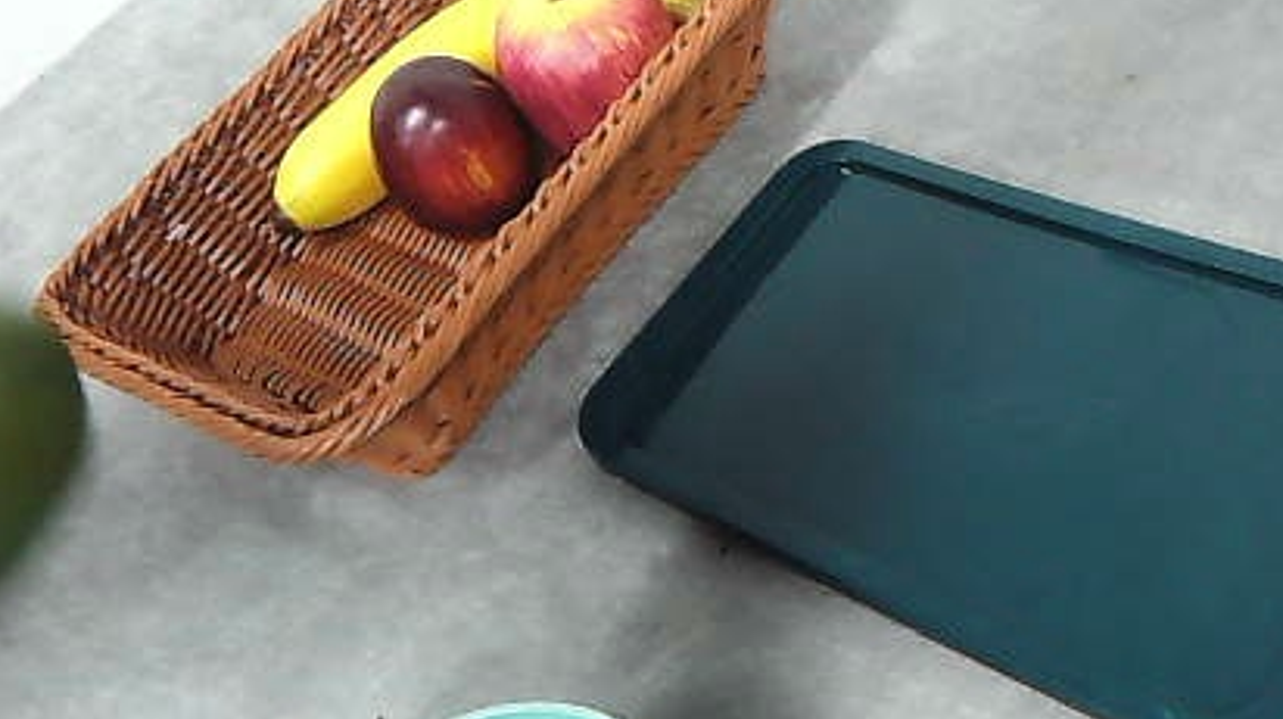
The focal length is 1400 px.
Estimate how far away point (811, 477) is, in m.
0.454
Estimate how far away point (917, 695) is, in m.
0.403
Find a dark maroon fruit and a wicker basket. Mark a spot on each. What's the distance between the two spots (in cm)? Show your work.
Dark maroon fruit: pixel (453, 144), depth ≈ 52.2 cm
Wicker basket: pixel (256, 340), depth ≈ 56.5 cm
Difference in the image plane ≈ 11.4 cm
Depth difference = 56.5 − 52.2 = 4.3 cm
Distance = √(difference in the image plane² + depth difference²) = √(11.4² + 4.3²) = 12.2 cm
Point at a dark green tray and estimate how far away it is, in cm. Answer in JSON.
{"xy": [1051, 431], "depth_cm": 43.9}
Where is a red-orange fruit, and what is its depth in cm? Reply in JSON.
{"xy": [580, 42], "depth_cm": 51.6}
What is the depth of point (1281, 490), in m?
0.404
